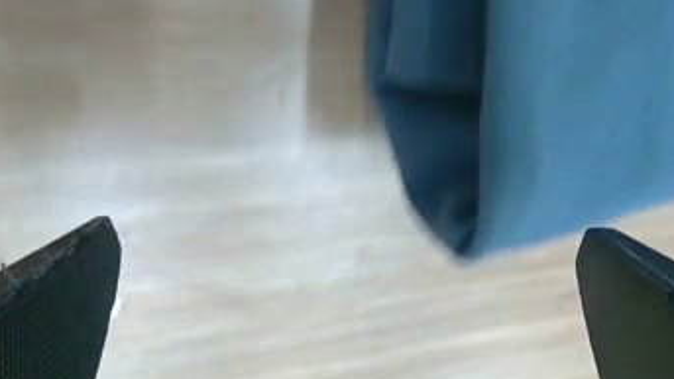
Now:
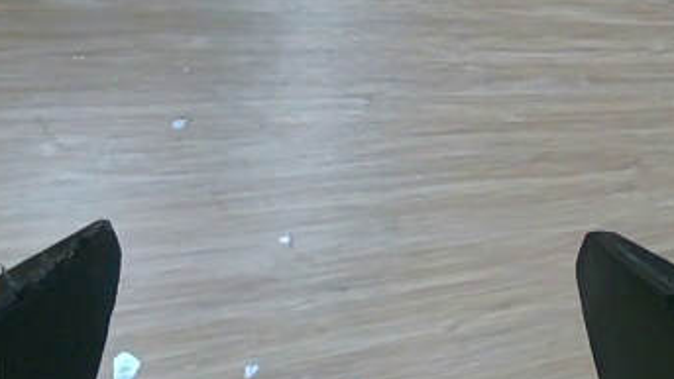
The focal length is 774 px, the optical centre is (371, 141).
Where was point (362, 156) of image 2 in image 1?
[349, 318]
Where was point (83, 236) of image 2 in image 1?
on the gripper
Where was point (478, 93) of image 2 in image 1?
hidden
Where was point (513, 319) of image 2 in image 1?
out of view
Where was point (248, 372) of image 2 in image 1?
out of view
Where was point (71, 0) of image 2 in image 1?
out of view
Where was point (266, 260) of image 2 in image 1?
out of view
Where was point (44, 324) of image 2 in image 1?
on the gripper
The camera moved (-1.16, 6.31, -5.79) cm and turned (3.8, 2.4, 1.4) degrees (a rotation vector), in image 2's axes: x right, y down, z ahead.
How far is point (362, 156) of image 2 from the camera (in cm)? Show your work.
Same point in image 1: (349, 318)
Lens distortion: small
Without the rotation = (349, 318) rotated by (-3.8, -2.4, -1.4) degrees = (321, 374)
Disparity in y = 374 - 156 = 218 px
Pixels from centre = 374 - 141 = 233 px
Depth = (focal length * move down - pixels from centre * move ahead) / disparity = (774 * 6.31 - 233 * (-5.79)) / 218 = (4883.94 - (-1349.07)) / 218 = 6233.01 / 218 = 28.6 cm
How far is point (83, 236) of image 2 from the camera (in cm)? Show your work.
Same point in image 1: it moves with the camera, so can't triangulate
Depth by eye: about 13.2 cm
